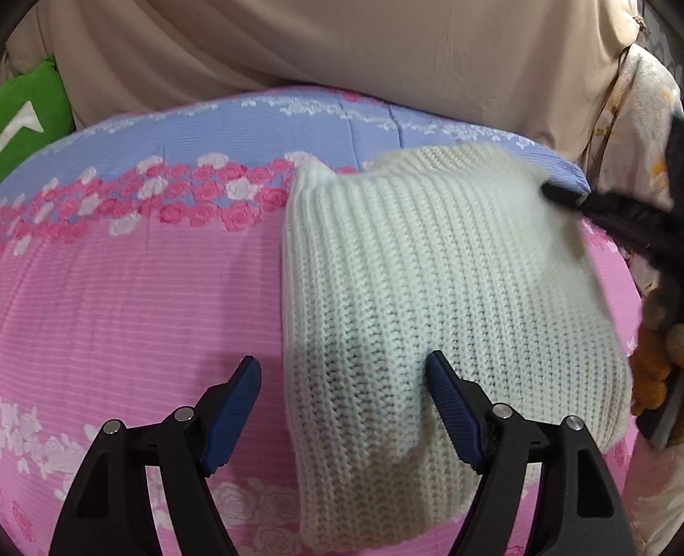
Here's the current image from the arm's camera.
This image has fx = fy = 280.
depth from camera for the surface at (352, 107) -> It's 404 millimeters away.
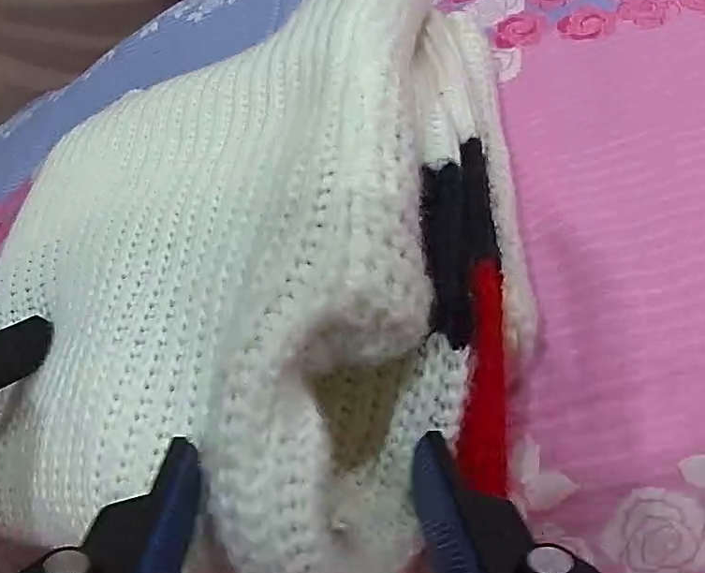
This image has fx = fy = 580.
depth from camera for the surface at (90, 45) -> It's 668 millimeters away.
